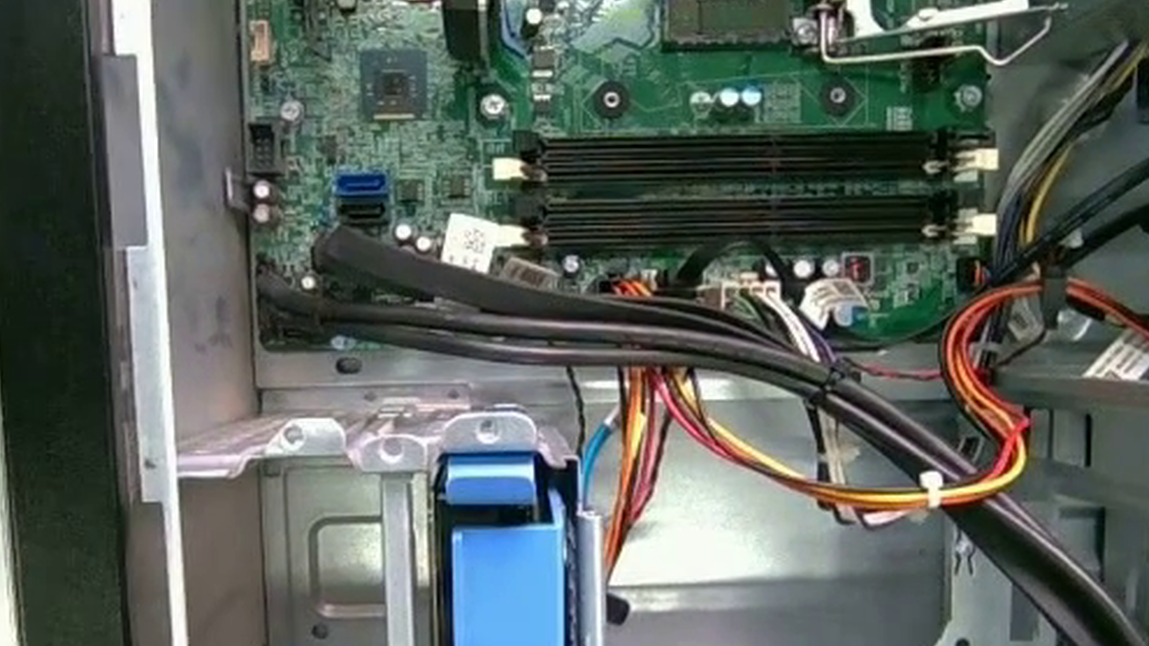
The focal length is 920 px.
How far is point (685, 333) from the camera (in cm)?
24.6
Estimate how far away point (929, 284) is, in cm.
31.0
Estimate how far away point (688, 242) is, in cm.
30.2
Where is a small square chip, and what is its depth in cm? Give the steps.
Location: (391, 75)
Edge pixels: (394, 49), (394, 119)
Size in pixels = 119 − 49 = 70 px
True size ≈ 2.3 cm
Distance from the camera = focal length × true size ÷ size in pixels = 920 × 2.3 ÷ 70 = 30.2 cm
